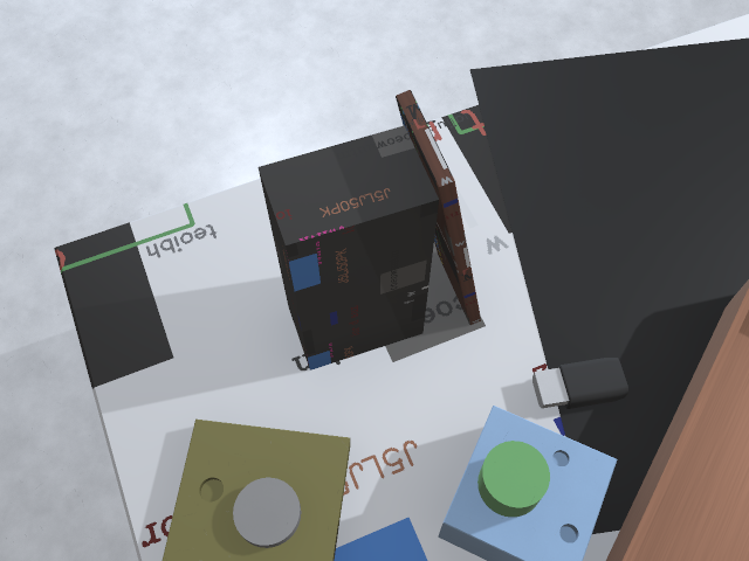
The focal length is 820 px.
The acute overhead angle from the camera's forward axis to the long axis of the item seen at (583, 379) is 81°.
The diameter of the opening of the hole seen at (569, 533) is 0.4 inches.
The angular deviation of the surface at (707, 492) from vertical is 90°.
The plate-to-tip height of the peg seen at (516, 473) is 0.8 inches.
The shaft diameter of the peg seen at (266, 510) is 1.4 inches.
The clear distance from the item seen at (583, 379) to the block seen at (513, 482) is 0.8 inches.
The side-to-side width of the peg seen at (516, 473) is 1.3 inches.
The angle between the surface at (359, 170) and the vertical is 90°.
